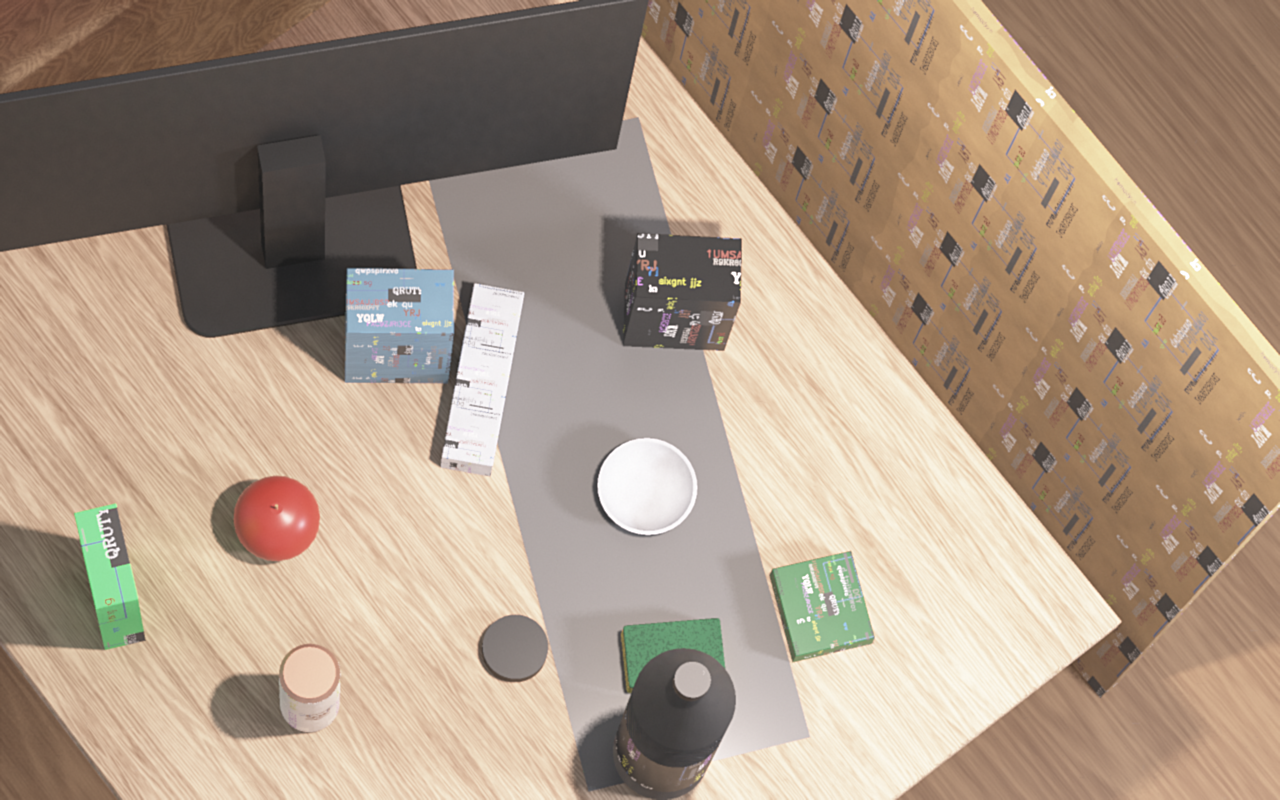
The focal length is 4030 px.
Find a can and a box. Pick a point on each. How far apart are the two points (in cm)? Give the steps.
Can: at (309, 687), depth ≈ 348.5 cm
Box: at (482, 380), depth ≈ 367.2 cm
Offset in the image plane ≈ 30.2 cm
Depth offset = 367.2 - 348.5 = 18.7 cm
Total distance = sqrt(offset in the image plane^2 + depth offset^2) = sqrt(30.2^2 + 18.7^2) = 35.5 cm
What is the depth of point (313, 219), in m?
3.606
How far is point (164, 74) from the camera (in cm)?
326.5
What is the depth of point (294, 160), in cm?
346.3
